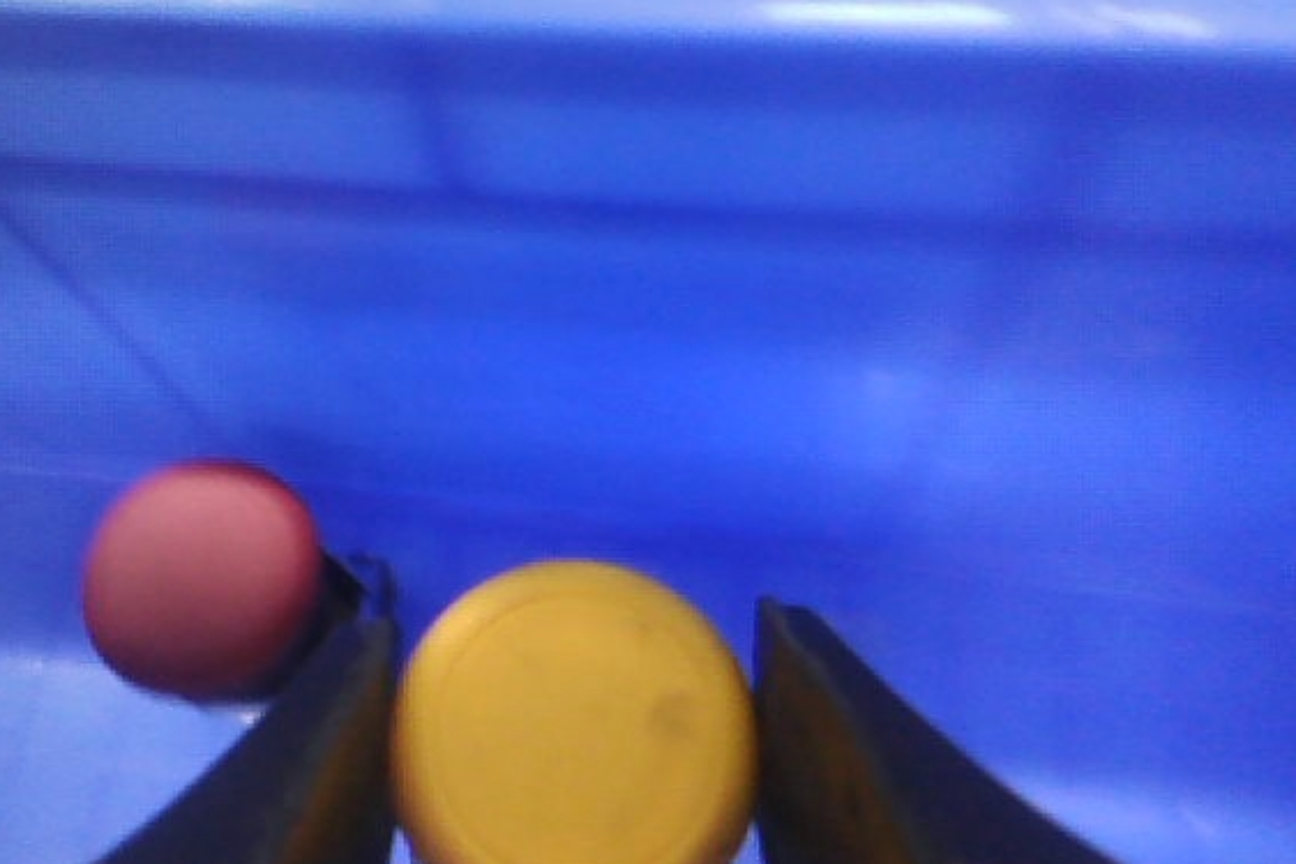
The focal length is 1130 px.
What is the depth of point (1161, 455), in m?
0.177
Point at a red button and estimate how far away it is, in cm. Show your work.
Location: (199, 577)
Edge pixels: (147, 688), (258, 467)
Span in the image = √((258 - 147)² + (688 - 467)²) = 247 px
True span ≈ 3.8 cm
Distance from the camera = focal length × true span / span in the image = 1130 × 3.8 / 247 = 17.4 cm
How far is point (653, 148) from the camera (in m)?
0.127
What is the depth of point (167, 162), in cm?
14.3
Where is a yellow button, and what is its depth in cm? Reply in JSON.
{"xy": [575, 752], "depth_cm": 10.8}
